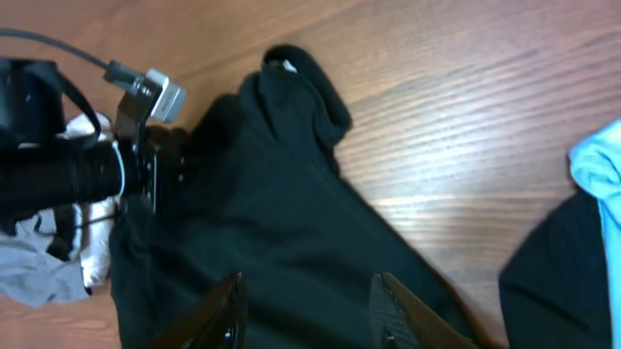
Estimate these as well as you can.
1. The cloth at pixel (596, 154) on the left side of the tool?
No
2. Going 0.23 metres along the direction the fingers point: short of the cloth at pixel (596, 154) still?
No
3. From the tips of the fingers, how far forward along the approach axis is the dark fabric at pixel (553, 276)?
About 5.2 inches, forward only.
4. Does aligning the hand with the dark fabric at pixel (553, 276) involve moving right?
Yes
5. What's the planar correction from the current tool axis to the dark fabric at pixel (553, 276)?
It's 8.1 inches to the right and 4.6 inches down in the gripper's frame.
